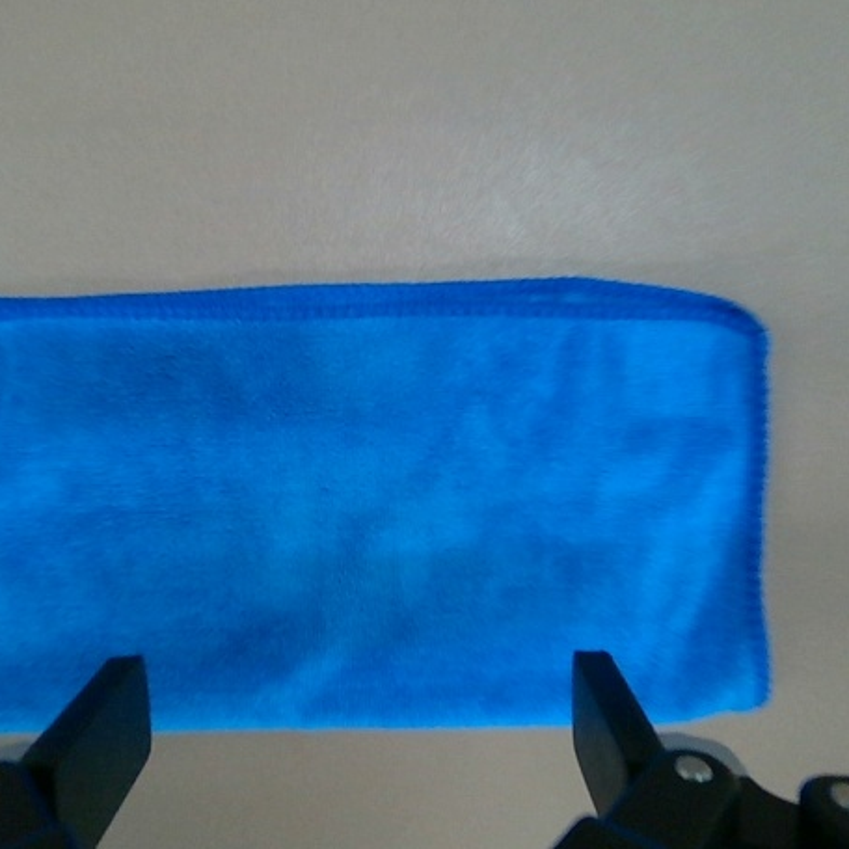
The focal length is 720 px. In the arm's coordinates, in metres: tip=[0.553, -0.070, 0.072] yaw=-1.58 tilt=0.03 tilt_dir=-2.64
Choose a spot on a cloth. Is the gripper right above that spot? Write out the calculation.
Cloth: pixel (356, 505)
Where the gripper would land: (370, 553)
Gap right in the image ≈ -0.004 m
Gap up in the image ≈ 0.017 m
Image right, in the arm's axes = (cos(yaw), sin(yaw)) = (cos(-1.58), sin(-1.58)) = (-0.009, -1.000)
Image up, in the arm's axes = (-sin(yaw), cos(yaw)) = (1.000, -0.009)
Move = gap right × image right + gap up × image up = -0.004 × (-0.009, -1.000) + 0.017 × (1.000, -0.009) = (0.017, 0.004) m
New position = tip + move = (0.553, -0.070) + (0.017, 0.004) = (0.570, -0.066) m
Length of the move = √(0.017² + 0.004²) = 0.017 m
Lined up (within 0.02 m)? 0.017 < 0.02, so yes
